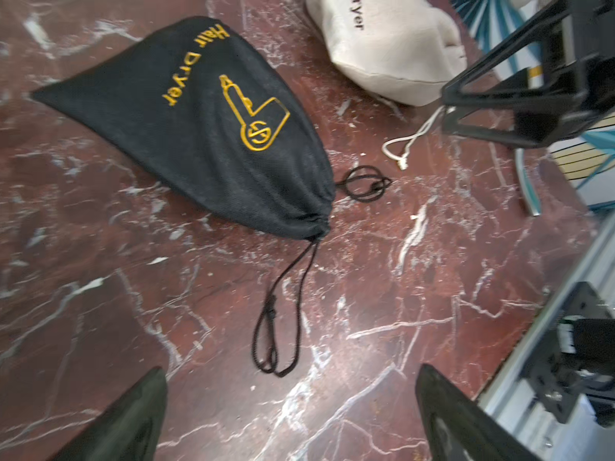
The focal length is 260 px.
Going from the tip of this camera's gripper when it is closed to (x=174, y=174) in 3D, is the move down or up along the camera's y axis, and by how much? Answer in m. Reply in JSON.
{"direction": "up", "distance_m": 0.090}

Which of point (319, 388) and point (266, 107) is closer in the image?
point (266, 107)

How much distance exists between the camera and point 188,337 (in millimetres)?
221

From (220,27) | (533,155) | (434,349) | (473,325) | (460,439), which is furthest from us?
(533,155)

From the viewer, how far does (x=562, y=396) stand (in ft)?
1.124

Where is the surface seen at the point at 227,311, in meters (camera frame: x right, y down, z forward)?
(-0.076, 0.071, 0.238)

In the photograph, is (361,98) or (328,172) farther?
(361,98)

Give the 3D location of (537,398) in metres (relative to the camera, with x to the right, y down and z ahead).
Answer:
(0.282, 0.194, 0.339)

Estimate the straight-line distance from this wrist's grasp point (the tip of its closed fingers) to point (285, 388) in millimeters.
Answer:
169

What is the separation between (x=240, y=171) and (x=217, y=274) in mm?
97

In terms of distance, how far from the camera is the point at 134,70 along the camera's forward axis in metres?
0.195

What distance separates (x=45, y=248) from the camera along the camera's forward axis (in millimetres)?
199

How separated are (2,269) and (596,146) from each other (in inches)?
33.23

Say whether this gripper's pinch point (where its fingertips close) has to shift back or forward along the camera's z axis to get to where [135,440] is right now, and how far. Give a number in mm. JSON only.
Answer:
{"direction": "back", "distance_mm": 19}

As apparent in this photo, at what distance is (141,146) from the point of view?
0.600 ft

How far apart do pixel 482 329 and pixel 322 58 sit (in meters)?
0.395

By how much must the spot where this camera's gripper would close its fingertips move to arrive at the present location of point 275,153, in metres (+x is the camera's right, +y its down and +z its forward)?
(-0.022, -0.111, 0.123)

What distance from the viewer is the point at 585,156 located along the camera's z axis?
20.61 inches

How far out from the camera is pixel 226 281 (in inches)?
9.61

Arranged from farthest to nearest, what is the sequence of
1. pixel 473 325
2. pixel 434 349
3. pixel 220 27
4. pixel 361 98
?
pixel 361 98
pixel 473 325
pixel 434 349
pixel 220 27

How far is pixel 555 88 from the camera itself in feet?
0.588

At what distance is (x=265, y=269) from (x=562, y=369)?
400 mm

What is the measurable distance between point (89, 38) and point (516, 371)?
0.607m

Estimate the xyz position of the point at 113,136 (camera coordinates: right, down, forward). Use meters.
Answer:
(-0.139, -0.063, 0.175)

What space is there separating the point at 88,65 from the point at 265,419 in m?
0.364

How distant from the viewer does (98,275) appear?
0.207 metres
